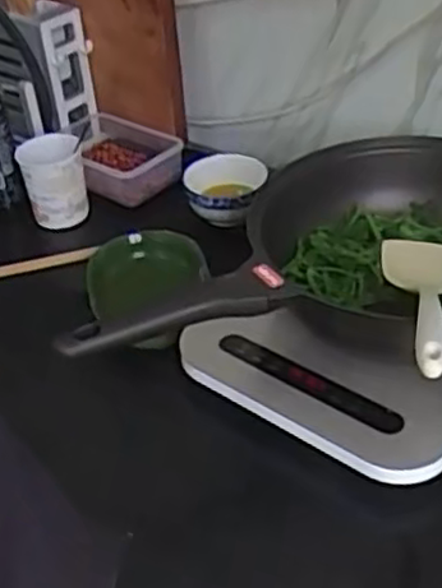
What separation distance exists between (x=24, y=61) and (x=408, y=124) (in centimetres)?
50.5

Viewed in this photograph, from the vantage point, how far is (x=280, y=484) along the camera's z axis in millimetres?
848

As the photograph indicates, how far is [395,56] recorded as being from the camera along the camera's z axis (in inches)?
36.48

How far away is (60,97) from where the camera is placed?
1.14 metres

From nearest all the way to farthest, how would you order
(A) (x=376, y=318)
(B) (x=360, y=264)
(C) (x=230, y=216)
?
1. (A) (x=376, y=318)
2. (B) (x=360, y=264)
3. (C) (x=230, y=216)

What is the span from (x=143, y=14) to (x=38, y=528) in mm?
840

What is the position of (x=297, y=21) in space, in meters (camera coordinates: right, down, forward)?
(0.092, -0.333, 1.013)

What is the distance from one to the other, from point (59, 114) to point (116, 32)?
14.9 centimetres

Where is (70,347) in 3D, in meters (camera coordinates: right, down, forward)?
(-0.121, 0.043, 0.679)

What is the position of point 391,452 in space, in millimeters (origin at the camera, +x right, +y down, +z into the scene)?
(145, 134, 730)

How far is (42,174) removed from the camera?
1022 mm

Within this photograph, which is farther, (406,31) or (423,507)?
(406,31)

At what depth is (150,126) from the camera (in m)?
1.16

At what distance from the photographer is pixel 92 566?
38.3 centimetres

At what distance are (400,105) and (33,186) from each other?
45.3cm

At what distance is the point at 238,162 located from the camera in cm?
107.3

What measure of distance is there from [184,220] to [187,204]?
2.0cm

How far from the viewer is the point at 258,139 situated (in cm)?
111.4

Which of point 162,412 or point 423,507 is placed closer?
point 423,507

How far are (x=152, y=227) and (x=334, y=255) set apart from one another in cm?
26.0

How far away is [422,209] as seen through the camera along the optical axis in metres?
0.94

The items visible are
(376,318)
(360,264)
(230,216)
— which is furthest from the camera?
(230,216)

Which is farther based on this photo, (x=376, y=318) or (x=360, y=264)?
(x=360, y=264)
